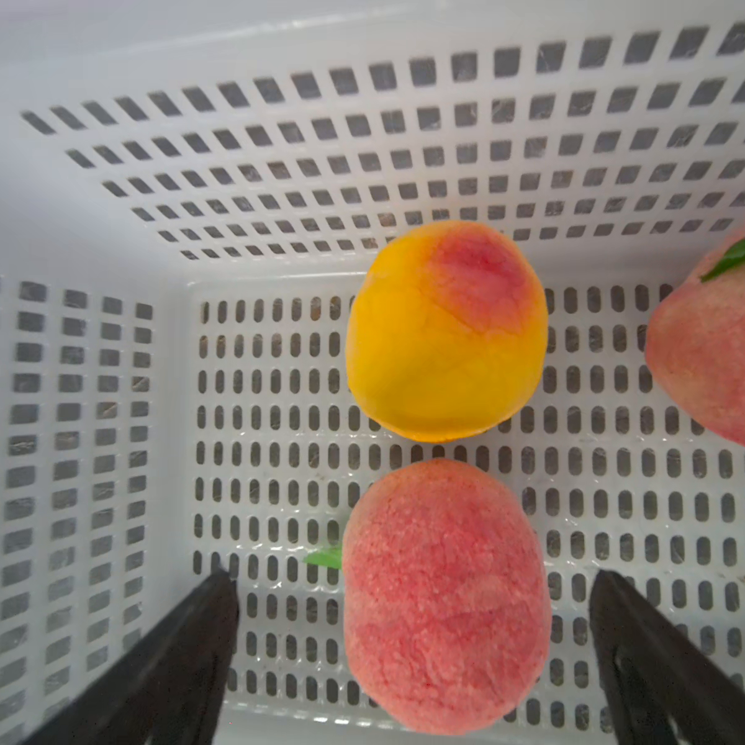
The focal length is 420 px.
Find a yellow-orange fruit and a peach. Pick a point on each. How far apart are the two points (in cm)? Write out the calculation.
Yellow-orange fruit: pixel (445, 331), depth ≈ 11.5 cm
Peach: pixel (445, 596), depth ≈ 11.5 cm
Difference across the image ≈ 6.8 cm
Depth difference = 11.5 - 11.5 = 0.0 cm
Straight-line distance = √(difference across the image² + depth difference²) = √(6.8² + 0.0²) = 6.8 cm
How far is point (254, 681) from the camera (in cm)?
18.9
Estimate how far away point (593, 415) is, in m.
0.18
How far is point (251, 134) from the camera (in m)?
0.12
